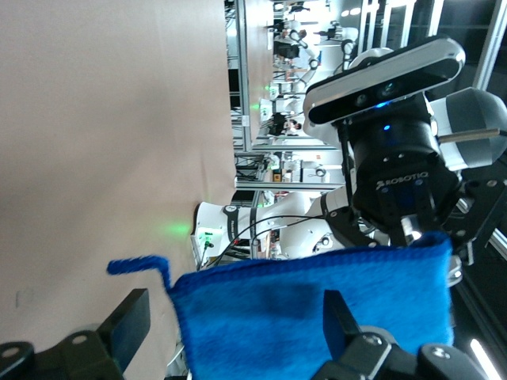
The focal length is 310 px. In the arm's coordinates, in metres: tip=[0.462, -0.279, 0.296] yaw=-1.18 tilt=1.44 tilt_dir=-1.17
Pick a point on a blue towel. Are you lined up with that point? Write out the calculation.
Blue towel: at (250, 314)
Where the gripper would land if lowered straight down: (236, 309)
Gap right in the picture ~ -0.009 m, after correcting for the viewing angle (in raw pixels, the point is right of the landing spot)
Gap up in the picture ~ 0.002 m
Picture right, in the arm's axes = (cos(yaw), sin(yaw)) = (cos(-1.18), sin(-1.18)) = (0.381, -0.925)
Picture up, in the arm's axes = (-sin(yaw), cos(yaw)) = (0.925, 0.381)
Move = gap right * picture right + gap up * picture up = -0.009 * (0.381, -0.925) + 0.002 * (0.925, 0.381) = (-0.002, 0.009) m
New position = tip + move = (0.462, -0.279) + (-0.002, 0.009) = (0.460, -0.270) m
Distance to move = sqrt((-0.002)**2 + 0.009**2) = 0.009 m
Lined up (within 0.02 m)? 0.009 < 0.02, so yes
